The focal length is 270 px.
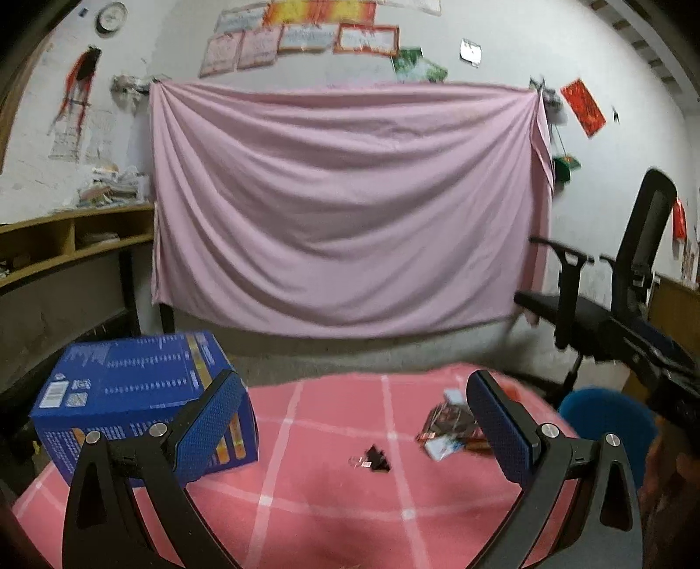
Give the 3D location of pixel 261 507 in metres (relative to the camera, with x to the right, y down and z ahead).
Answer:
(-0.062, 0.145, 0.134)

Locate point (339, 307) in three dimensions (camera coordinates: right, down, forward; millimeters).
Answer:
(-45, 46, 1033)

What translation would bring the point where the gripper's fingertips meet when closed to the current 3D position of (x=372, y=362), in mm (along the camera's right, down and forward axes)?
(96, 269, 1060)

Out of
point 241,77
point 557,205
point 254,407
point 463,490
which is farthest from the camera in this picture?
point 557,205

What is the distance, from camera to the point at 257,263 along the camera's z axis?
0.967 m

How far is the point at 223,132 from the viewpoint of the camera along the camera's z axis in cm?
83.0

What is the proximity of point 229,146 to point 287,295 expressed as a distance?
63.3cm

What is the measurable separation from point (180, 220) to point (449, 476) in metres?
1.142

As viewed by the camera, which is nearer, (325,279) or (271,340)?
(325,279)

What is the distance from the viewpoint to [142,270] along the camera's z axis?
104.2cm

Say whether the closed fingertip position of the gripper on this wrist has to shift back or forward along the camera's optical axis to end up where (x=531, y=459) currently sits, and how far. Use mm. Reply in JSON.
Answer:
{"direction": "back", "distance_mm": 79}

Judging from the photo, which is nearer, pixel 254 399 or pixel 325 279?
pixel 254 399

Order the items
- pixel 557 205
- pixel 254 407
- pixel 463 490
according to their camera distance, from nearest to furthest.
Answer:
1. pixel 463 490
2. pixel 254 407
3. pixel 557 205

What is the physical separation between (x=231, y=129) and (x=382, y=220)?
70.5 centimetres

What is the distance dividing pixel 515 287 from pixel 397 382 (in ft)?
3.386

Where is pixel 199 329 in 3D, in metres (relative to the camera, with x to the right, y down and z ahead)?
(-0.719, 0.161, 1.123)

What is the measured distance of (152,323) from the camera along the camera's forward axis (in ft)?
3.661

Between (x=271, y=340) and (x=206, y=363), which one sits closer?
(x=206, y=363)

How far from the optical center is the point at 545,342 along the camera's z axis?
3.797 ft

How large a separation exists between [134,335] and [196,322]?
1.491ft

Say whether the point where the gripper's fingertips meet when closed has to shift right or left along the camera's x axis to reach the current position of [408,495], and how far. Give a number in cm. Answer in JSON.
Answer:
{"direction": "right", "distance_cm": 4.3}

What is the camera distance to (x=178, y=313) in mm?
1099

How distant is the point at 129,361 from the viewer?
6.39 inches

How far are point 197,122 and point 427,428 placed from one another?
1236mm

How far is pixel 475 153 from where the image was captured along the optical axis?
0.886 m

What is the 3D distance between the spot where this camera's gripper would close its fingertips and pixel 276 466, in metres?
0.125

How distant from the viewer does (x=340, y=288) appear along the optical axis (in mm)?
1021
